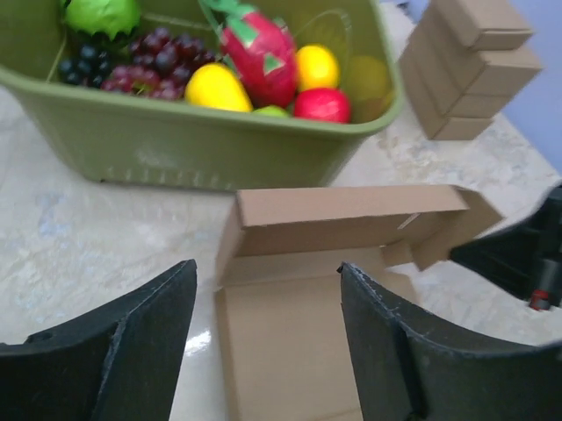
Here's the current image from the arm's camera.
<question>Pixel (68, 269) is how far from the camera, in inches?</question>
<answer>13.8 in from the camera.</answer>
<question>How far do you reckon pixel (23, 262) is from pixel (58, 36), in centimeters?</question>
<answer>Looks like 25.7 cm.</answer>
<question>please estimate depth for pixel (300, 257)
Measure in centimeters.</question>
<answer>It's about 36.5 cm away.</answer>
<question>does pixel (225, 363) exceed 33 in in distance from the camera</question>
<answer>No.</answer>
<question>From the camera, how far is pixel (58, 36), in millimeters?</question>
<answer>Its depth is about 387 mm.</answer>
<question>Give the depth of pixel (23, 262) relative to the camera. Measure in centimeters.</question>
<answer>I'd say 34.3 cm.</answer>
